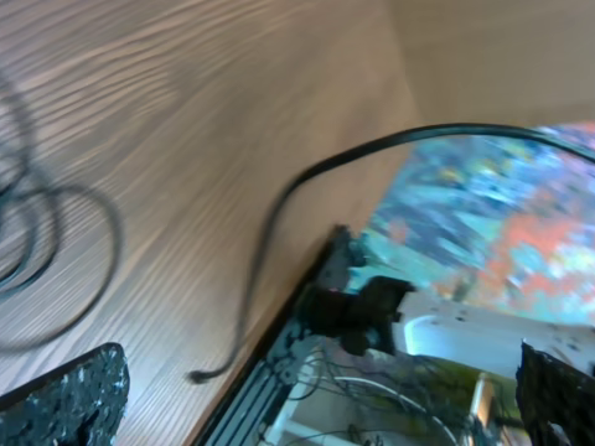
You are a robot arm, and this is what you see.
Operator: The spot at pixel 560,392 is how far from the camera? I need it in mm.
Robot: 75 millimeters.
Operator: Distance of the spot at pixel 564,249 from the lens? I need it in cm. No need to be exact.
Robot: 93 centimeters.
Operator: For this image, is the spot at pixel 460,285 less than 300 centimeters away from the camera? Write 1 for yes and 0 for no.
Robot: 1
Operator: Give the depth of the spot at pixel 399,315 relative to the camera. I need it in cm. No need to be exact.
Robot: 43 centimeters.
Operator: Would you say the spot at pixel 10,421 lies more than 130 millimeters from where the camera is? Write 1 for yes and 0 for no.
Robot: 0
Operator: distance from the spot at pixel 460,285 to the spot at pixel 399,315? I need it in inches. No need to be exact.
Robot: 35 inches.
